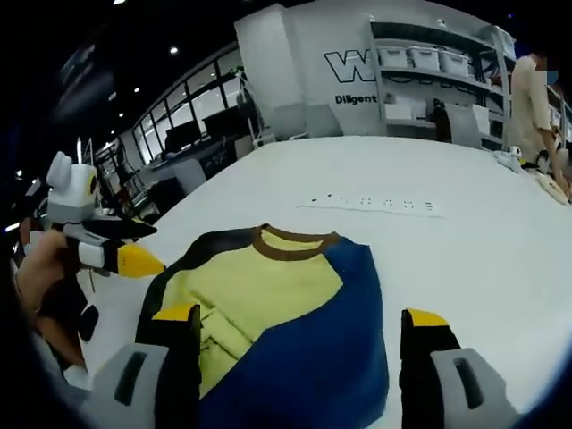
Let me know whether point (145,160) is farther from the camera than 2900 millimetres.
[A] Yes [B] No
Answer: A
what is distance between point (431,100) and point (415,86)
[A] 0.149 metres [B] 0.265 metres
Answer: B
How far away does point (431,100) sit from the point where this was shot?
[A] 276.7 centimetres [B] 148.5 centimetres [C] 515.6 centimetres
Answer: B
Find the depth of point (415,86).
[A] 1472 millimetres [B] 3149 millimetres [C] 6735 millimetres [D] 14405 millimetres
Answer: A
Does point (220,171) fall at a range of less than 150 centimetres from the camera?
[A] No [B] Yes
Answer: A
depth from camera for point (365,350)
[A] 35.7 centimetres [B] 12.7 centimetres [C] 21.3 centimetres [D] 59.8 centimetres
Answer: B
